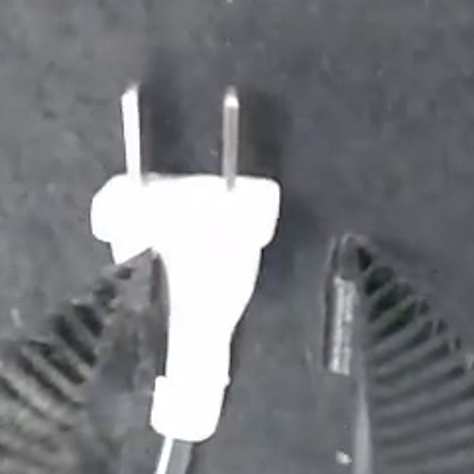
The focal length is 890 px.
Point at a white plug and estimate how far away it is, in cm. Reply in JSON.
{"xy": [207, 225], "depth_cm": 11.5}
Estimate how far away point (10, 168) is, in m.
0.116
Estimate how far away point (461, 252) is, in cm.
11.9
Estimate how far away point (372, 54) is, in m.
0.112
